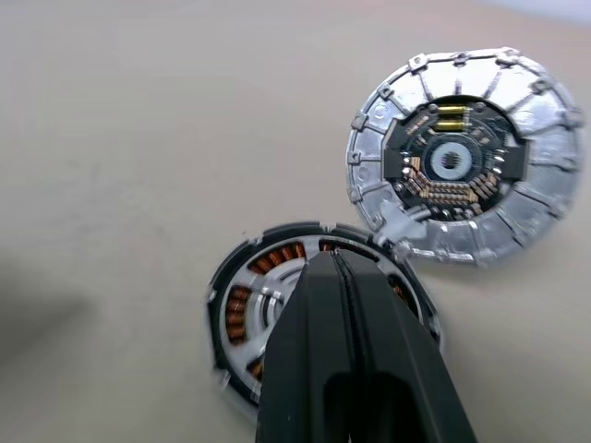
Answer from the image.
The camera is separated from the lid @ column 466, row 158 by 0.157 m.
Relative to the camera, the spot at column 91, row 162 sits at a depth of 0.240 m.
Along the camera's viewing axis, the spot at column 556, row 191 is 0.140 m out.
